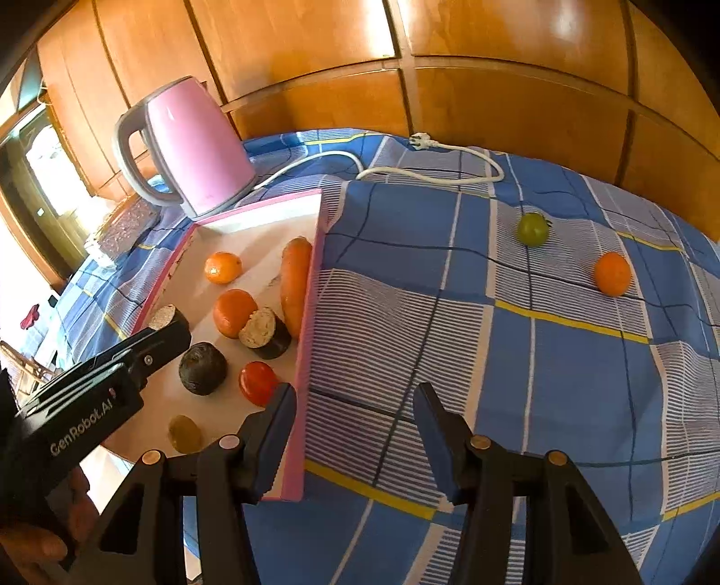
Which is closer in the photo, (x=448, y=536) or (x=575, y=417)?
(x=448, y=536)

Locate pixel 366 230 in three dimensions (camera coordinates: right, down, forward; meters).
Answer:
(0.012, -0.085, 0.276)

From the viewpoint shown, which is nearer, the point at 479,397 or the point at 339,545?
the point at 339,545

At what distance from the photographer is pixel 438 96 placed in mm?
320

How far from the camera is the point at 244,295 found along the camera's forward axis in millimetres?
201

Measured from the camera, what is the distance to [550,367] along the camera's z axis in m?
0.153

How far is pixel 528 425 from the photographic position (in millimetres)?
135

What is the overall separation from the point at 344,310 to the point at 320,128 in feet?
1.340

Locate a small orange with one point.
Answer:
[613,273]

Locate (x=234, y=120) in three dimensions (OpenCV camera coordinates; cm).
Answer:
(-26.0, -41.7, 45.4)

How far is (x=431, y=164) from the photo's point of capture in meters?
0.328

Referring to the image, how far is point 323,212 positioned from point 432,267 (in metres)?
0.128

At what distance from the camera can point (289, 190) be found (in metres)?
0.347

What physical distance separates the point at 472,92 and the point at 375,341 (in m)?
0.403

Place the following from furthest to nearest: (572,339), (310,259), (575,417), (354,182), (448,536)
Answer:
1. (354,182)
2. (310,259)
3. (572,339)
4. (575,417)
5. (448,536)

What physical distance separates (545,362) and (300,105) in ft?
1.756

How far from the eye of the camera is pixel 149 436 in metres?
0.169

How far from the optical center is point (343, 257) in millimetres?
255

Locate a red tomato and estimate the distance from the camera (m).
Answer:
(258, 383), 0.165 m

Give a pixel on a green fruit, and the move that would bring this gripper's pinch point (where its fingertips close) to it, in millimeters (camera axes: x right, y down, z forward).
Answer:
(532, 229), offset (163, -114, 80)
